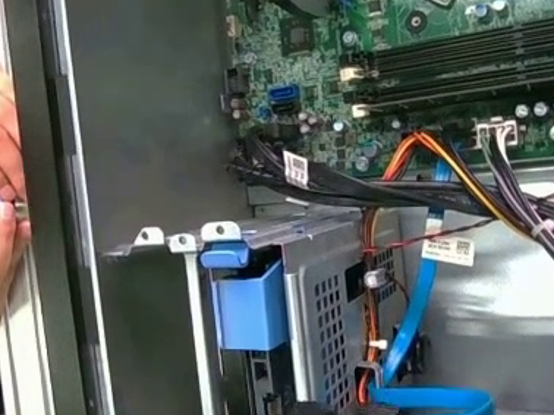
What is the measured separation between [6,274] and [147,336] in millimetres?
252

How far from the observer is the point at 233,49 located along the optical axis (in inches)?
14.49

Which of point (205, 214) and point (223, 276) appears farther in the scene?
point (205, 214)

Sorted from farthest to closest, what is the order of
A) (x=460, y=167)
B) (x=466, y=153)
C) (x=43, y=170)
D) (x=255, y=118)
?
(x=255, y=118)
(x=466, y=153)
(x=460, y=167)
(x=43, y=170)

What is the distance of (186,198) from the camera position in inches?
12.85

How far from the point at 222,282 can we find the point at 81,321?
0.06 metres

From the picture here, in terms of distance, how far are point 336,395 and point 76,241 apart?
12.4 cm

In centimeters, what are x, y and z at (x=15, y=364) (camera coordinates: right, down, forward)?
(-23.6, 14.2, 53.3)

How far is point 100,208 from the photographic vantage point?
24.4 centimetres

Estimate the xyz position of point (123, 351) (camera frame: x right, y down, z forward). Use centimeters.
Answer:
(-6.9, 6.5, 26.7)

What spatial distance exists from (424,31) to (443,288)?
0.14 m

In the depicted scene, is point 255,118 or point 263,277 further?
point 255,118

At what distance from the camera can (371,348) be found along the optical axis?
27.7cm

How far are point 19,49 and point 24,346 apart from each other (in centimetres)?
36.7

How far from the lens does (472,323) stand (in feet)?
1.08

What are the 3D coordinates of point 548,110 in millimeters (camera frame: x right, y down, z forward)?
(134, -48, 280)

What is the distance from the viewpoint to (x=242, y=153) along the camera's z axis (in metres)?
0.36

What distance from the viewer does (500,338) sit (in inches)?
12.68

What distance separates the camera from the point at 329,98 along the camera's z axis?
13.39 inches

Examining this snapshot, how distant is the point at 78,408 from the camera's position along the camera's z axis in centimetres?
23.7

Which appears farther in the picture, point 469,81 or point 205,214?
point 205,214

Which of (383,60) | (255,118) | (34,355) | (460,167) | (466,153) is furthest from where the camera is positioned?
(34,355)

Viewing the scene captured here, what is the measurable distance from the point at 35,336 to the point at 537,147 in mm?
437
